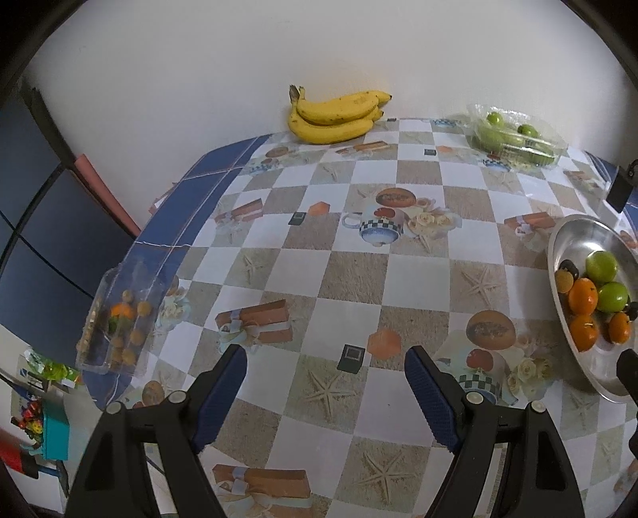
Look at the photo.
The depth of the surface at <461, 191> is 27.8cm.
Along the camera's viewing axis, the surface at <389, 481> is 14.3cm out.
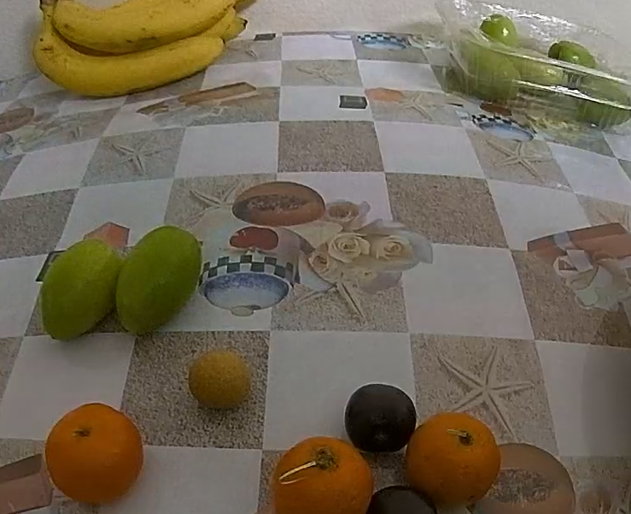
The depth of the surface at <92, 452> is 17.1cm.
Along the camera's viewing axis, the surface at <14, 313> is 26.1cm out.
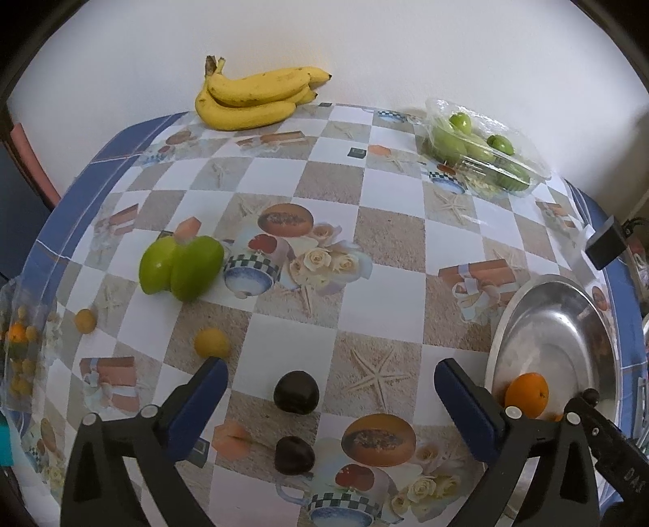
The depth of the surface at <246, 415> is 15.3cm.
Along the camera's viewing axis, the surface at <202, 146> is 29.1cm out.
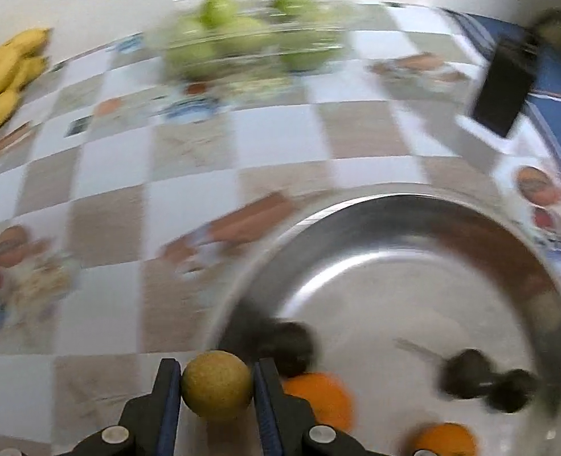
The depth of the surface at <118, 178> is 24.9cm.
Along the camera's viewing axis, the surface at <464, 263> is 19.9cm out.
